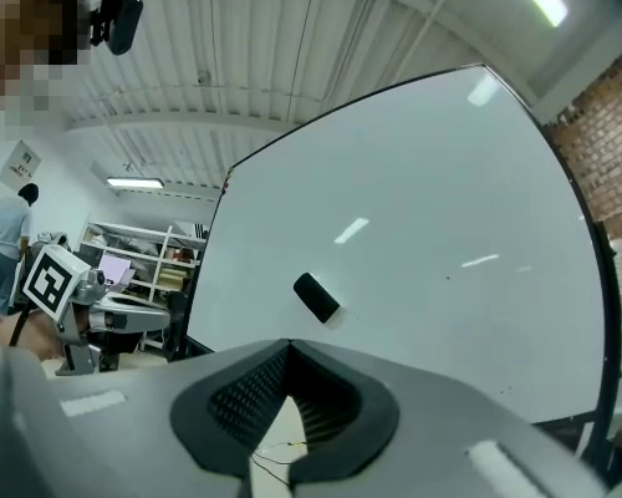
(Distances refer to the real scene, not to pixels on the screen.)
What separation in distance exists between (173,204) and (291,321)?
4.128 meters

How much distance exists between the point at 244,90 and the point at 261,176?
1.716m

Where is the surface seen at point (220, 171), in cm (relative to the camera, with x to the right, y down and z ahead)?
(-149.8, -131.2, 280.1)

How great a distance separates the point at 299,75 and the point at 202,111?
1.239 metres

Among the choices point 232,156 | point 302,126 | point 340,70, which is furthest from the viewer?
point 232,156

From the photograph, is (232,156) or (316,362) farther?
(232,156)

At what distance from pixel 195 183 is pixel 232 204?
122.78 inches

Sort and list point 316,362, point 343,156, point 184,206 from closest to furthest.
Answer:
1. point 316,362
2. point 343,156
3. point 184,206

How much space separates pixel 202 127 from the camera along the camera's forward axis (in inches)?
71.37

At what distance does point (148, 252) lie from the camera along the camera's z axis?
316.2 cm

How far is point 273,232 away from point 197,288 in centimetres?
46.1

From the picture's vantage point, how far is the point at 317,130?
0.666 m

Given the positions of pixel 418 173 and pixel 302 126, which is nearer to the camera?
pixel 418 173

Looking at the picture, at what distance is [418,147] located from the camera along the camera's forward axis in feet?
1.368

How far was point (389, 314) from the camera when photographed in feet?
1.098

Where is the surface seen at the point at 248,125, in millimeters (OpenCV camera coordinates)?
(-724, -1478, 1912)

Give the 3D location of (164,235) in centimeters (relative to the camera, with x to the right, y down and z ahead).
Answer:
(-241.1, -20.7, 259.0)

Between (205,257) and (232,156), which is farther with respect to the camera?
(232,156)

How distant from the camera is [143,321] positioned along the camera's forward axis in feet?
0.595

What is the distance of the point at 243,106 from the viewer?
178.4cm

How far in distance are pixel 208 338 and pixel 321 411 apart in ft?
2.225

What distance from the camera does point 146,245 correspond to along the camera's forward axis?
3.119 meters

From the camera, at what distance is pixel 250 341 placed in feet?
1.585
